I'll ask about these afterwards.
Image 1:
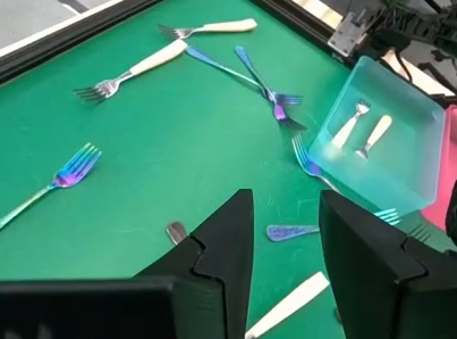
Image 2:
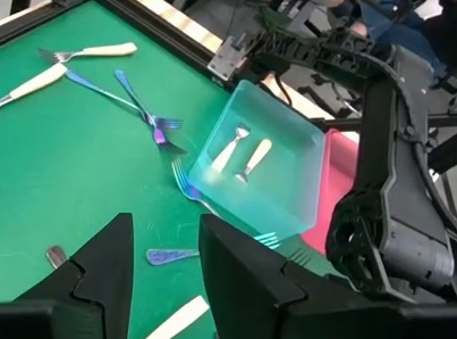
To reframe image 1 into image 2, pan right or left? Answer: Right.
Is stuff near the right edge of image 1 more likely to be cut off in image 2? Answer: No.
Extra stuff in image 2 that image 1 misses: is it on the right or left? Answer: Right.
